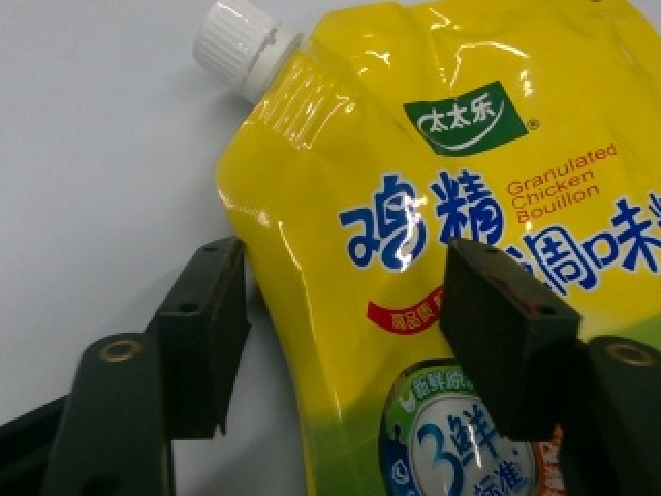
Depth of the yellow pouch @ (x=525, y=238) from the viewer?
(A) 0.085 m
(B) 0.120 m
(B) 0.120 m
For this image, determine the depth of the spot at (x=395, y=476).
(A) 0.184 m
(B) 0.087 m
(B) 0.087 m
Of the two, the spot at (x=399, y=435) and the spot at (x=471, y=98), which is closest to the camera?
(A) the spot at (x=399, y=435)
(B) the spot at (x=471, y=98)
(A) the spot at (x=399, y=435)
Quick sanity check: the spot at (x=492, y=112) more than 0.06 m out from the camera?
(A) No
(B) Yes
(B) Yes
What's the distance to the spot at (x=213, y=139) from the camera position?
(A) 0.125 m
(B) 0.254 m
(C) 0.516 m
(A) 0.125 m
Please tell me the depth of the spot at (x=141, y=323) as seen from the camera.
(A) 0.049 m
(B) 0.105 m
(B) 0.105 m
